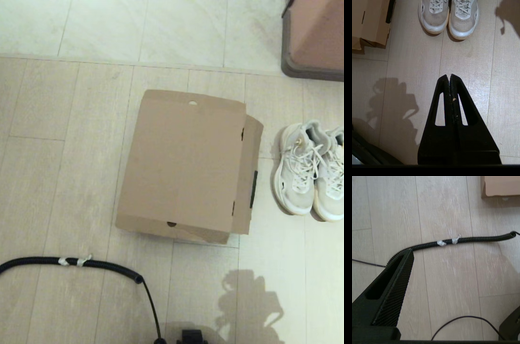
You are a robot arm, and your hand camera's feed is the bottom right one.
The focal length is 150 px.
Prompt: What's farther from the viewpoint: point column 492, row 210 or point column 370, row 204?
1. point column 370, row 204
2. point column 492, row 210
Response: 1. point column 370, row 204

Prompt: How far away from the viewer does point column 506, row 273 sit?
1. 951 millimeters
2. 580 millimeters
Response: 2. 580 millimeters

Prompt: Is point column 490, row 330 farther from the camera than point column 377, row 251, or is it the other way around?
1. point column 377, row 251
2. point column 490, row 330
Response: 1. point column 377, row 251

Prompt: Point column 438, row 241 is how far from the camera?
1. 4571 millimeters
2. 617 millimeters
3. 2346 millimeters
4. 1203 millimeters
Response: 2. 617 millimeters

